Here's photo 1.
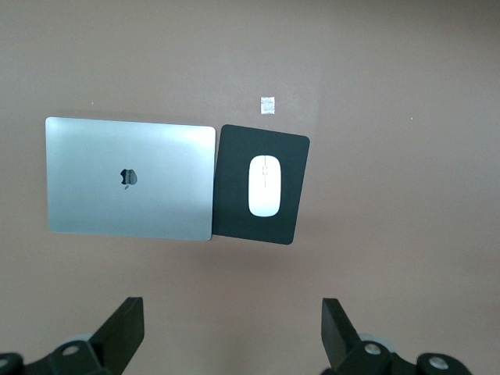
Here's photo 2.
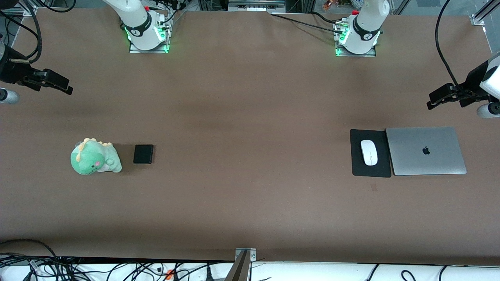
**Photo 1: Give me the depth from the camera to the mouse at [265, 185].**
approx. 56.1 cm

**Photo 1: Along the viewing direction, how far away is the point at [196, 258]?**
approx. 58.1 cm

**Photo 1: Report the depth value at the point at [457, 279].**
approx. 59.3 cm

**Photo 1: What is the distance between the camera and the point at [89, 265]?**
approx. 58.1 cm

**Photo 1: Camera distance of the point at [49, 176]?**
approx. 54.9 cm

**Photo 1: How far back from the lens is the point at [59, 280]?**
approx. 58.5 cm

